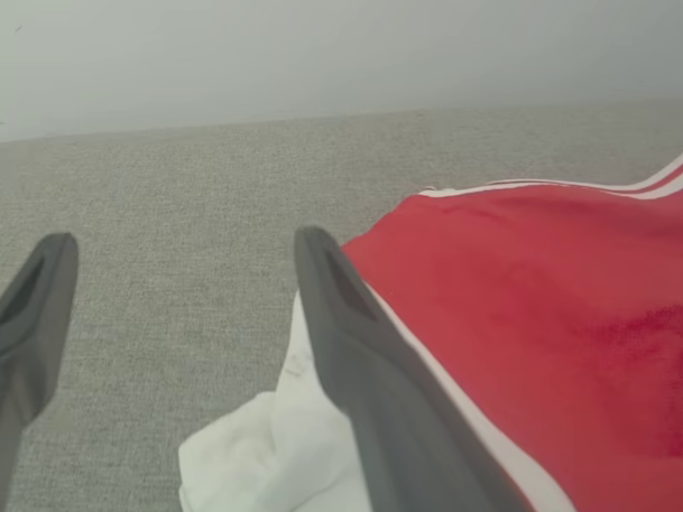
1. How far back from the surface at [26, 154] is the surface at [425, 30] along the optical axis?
Roughly 179 millimetres.
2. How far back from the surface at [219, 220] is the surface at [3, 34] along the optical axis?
Roughly 215 millimetres.
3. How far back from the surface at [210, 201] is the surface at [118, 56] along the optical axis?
Roughly 229 millimetres.
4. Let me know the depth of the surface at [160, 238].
284 millimetres from the camera.
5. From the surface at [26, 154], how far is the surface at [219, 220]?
That's roughly 200 millimetres.
